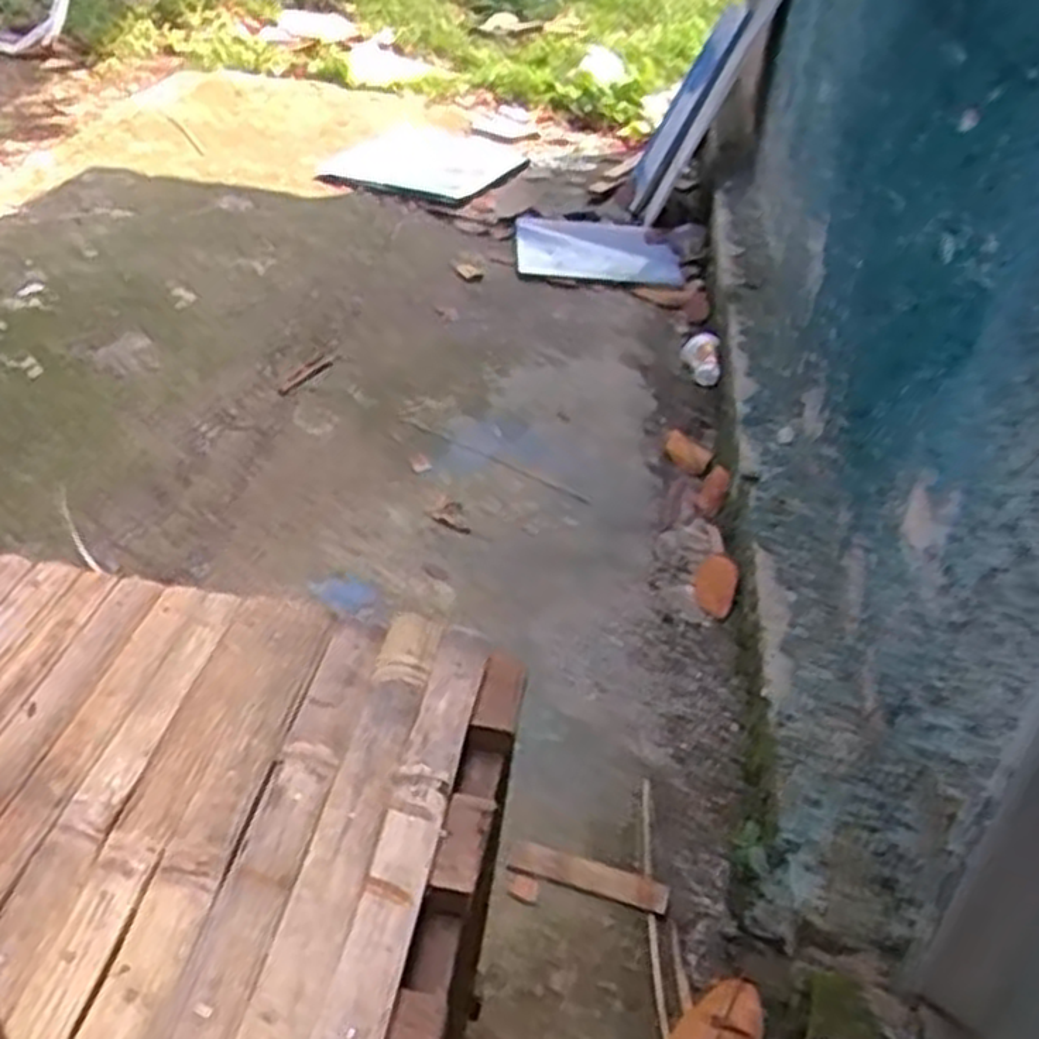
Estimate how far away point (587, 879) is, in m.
0.994
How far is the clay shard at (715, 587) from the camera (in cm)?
139.1
